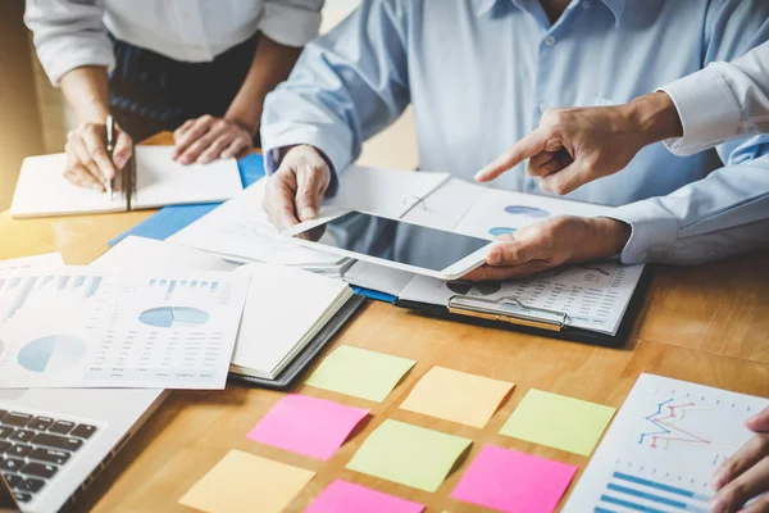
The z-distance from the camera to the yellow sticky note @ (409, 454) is 1.02 meters.
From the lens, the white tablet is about 1.25 meters away.
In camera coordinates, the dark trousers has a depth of 1.90 meters.
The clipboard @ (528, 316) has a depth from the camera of 1.17 meters.
